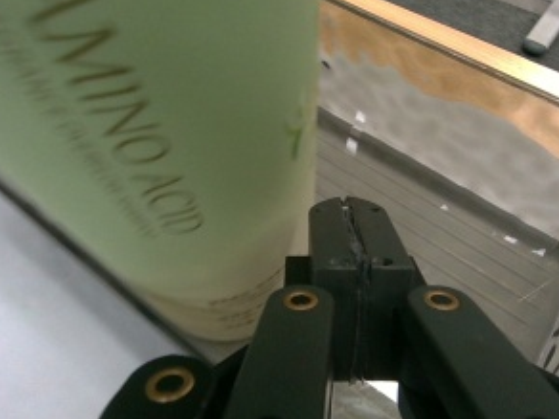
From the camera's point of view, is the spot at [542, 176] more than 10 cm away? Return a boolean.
true

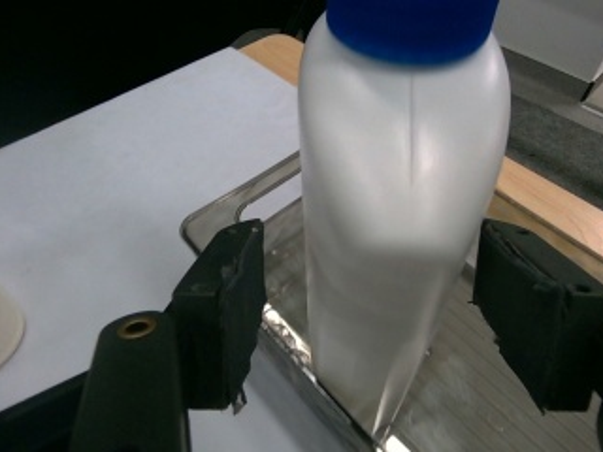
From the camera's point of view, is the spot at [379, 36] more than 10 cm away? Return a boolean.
false

